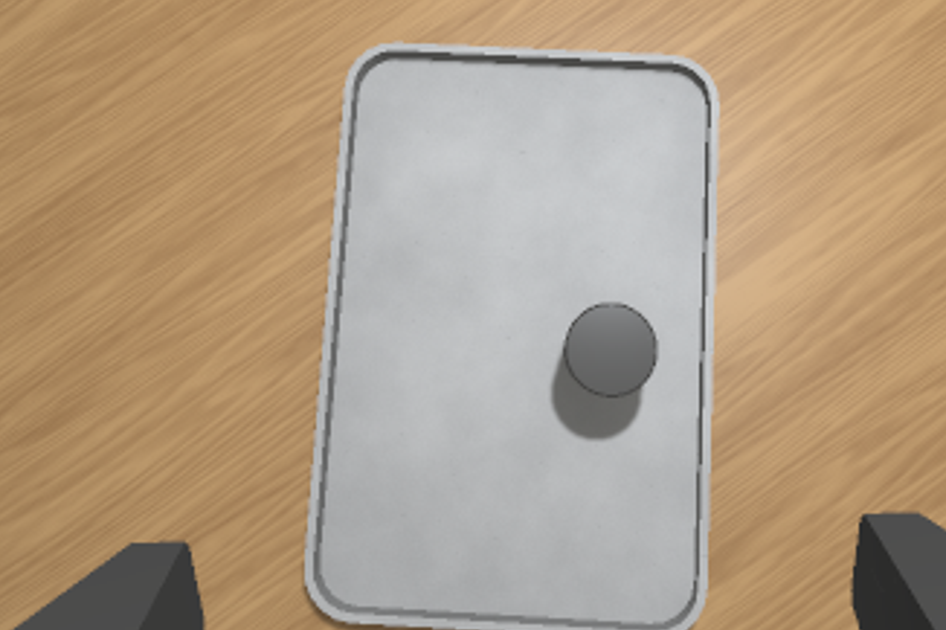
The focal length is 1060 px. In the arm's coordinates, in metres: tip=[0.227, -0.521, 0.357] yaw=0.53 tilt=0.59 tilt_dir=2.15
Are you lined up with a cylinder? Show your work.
Cylinder: at (610, 349)
Where the gripper would land: (550, 412)
Error right in the image ≈ 0.023 m
Error up in the image ≈ 0.024 m
Image right, in the arm's axes = (cos(yaw), sin(yaw)) = (cos(0.53), sin(0.53)) = (0.863, 0.506)
Image up, in the arm's axes = (-sin(yaw), cos(yaw)) = (-0.506, 0.863)
Move = error right × image right + error up × image up = 0.023 × (0.863, 0.506) + 0.024 × (-0.506, 0.863) = (0.008, 0.032) m
Target = tip + move = (0.227, -0.521) + (0.008, 0.032) = (0.235, -0.489) m
Distance to move = √(0.008² + 0.032²) = 0.033 m
Lined up (within 0.02 m)? 0.033 ≥ 0.02, so no
